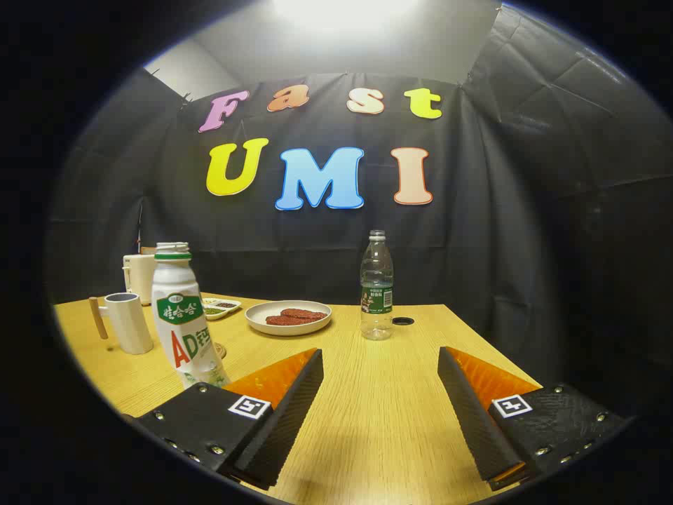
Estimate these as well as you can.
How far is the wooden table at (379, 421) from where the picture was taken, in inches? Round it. 6 in.
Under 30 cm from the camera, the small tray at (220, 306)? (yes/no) No.
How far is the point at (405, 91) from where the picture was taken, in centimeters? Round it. 83 cm.
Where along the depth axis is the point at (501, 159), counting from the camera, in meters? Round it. 0.66 m.
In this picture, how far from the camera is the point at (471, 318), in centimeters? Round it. 75 cm.
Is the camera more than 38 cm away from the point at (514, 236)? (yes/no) Yes.
